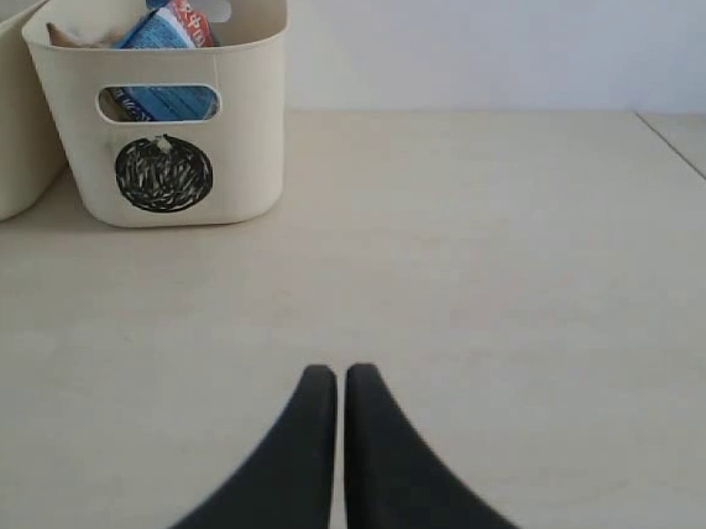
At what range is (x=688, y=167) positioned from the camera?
1.874 ft

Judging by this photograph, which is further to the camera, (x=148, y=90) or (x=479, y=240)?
(x=479, y=240)

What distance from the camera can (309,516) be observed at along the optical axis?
0.227ft

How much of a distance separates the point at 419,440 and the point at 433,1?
1.887 feet

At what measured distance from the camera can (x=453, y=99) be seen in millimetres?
654

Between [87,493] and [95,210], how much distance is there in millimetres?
234

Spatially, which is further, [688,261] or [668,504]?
[688,261]

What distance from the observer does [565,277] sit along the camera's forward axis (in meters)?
0.434

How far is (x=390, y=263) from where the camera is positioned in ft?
1.450

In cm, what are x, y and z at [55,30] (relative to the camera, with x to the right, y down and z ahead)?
(-21.6, -17.0, 44.0)

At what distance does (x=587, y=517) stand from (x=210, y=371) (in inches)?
8.26

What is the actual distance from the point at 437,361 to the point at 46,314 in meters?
0.248

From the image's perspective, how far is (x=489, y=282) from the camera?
42.7 centimetres

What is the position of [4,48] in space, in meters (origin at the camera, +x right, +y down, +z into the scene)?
(-0.238, -0.148, 0.414)

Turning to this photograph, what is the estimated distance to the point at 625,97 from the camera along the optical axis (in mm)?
656

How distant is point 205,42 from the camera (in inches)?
18.87

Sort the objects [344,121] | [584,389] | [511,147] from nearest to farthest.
[584,389] < [511,147] < [344,121]

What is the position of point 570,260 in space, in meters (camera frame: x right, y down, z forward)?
(0.160, -0.003, 0.451)

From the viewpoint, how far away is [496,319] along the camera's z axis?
39.7cm

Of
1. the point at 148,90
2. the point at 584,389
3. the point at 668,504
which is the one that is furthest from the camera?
the point at 148,90

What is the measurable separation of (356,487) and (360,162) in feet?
1.629

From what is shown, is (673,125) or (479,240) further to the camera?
(673,125)

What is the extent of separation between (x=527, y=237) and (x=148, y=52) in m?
0.300
